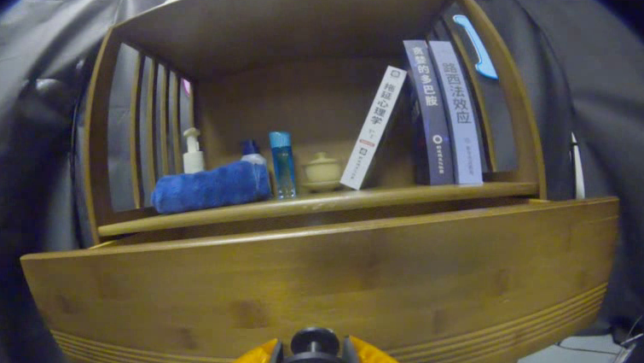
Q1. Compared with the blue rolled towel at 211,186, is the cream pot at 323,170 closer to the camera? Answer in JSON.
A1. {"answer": false}

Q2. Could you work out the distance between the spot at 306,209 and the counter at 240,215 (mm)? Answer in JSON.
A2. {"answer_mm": 67}

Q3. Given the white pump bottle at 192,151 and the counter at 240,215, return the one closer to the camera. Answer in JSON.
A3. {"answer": "counter"}

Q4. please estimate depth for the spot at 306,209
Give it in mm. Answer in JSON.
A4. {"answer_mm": 268}

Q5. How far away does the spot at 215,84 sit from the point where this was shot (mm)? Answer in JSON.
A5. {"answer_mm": 649}

